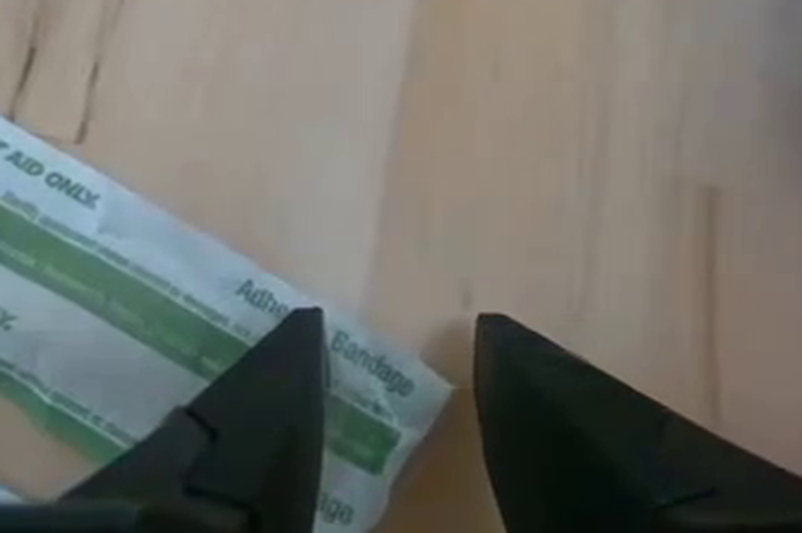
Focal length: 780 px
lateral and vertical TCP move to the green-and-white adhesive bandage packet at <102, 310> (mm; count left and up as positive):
(+40, +7)
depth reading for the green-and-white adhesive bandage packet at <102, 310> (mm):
103
